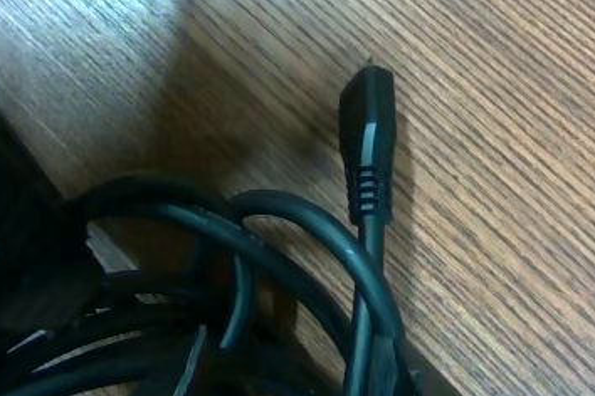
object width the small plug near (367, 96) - 0.5 inches
